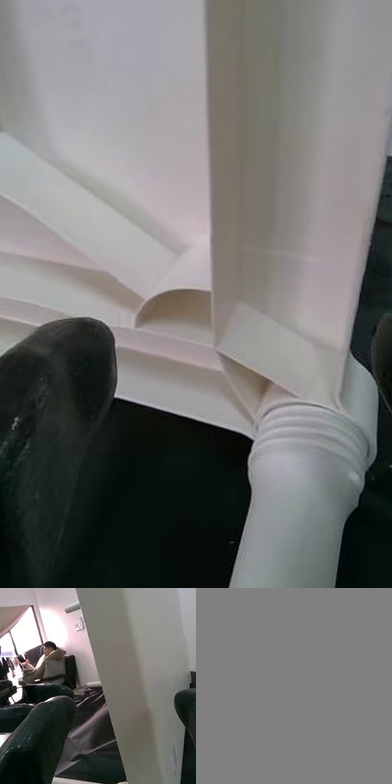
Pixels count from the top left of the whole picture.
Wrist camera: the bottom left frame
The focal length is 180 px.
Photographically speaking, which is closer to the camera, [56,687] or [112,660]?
[112,660]

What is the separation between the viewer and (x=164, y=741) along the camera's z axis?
0.139 m

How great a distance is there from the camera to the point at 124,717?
0.125 metres

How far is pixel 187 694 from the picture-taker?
89 mm

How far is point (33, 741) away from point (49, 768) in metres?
0.015

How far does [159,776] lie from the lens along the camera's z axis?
0.133 meters

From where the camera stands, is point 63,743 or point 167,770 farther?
point 167,770

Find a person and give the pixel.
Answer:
(48, 658)

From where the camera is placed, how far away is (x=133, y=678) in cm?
11.5

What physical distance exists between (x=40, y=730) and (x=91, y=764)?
237mm

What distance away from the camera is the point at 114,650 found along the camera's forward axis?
115 millimetres

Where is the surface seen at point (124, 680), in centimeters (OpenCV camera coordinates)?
(1.7, -0.4, 11.7)

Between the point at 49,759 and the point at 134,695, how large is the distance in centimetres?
6.9

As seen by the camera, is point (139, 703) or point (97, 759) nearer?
point (139, 703)

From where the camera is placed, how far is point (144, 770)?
133 millimetres

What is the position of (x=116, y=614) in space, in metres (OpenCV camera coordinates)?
(0.011, -0.044, 0.108)

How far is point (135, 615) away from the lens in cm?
10.9

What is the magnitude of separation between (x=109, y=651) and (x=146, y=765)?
3.48 inches
